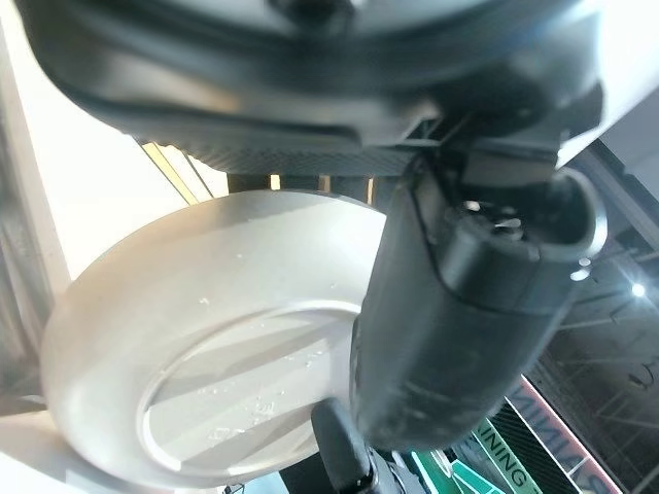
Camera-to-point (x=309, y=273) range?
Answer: 10.5 centimetres
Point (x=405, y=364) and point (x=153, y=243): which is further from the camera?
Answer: Point (x=153, y=243)
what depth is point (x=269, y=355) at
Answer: 12.1 centimetres
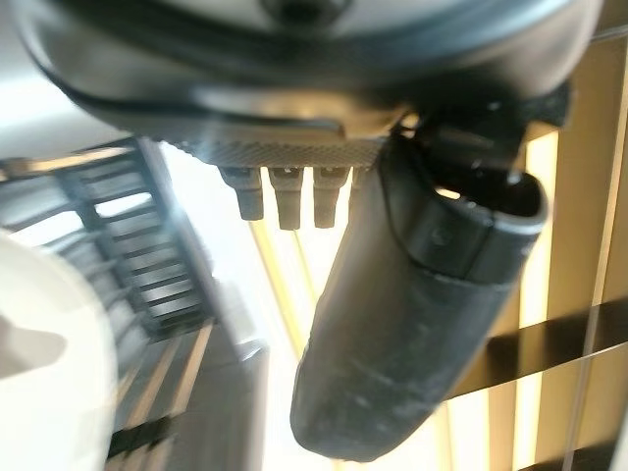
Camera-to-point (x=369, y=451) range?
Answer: 8.3 centimetres
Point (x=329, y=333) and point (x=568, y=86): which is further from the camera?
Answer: Point (x=329, y=333)
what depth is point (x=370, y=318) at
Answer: 6.2 centimetres
